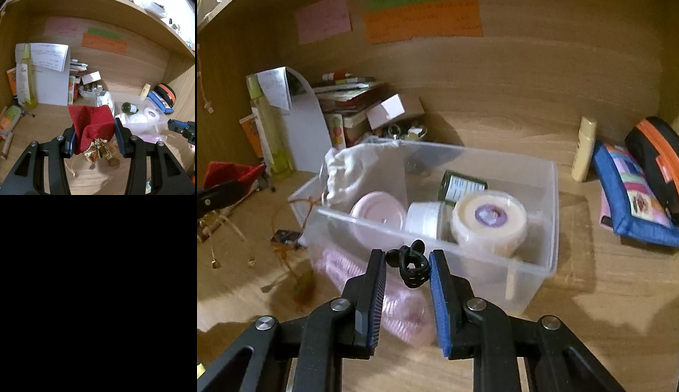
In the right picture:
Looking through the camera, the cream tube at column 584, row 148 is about 322 mm away.
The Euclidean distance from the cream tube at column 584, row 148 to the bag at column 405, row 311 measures 335 mm.
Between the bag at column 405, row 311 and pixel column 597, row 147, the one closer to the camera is the bag at column 405, row 311.
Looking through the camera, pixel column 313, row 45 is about 404 mm away.
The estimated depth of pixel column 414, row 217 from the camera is 217 mm.
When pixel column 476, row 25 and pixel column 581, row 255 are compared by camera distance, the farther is pixel column 476, row 25.
